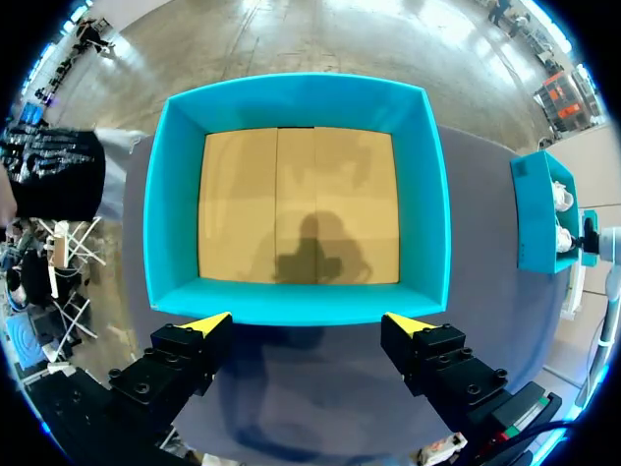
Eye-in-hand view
I want the one farther from the camera, the surface at [432, 215] or the surface at [265, 192].

surface at [265, 192]

I want the one farther from the camera, the surface at [346, 139] or the surface at [404, 298].

surface at [346, 139]

How far would I have to move to get from the surface at [346, 139] to the surface at [452, 181] in a straight line? Give it in centimetres. Just the number.

23.8

Checking: how far is the surface at [265, 192] from the surface at [350, 345]? Give it in centimetres. Just the number.

31.3

How far away does the surface at [350, 345] sit from the point where this was shot? Give it in centimetres. Just the number.

33.9

From this vantage point, how far off is the surface at [452, 181]? Give it in centimetres. Just the number.

34.9

Please tell me the depth of the surface at [274, 127] as seen from the camera. Give it in centimetres. Just the number.

33.9

How far is the surface at [432, 215] to the surface at [274, 127]? Give it in centimetres. Just the number.

29.8

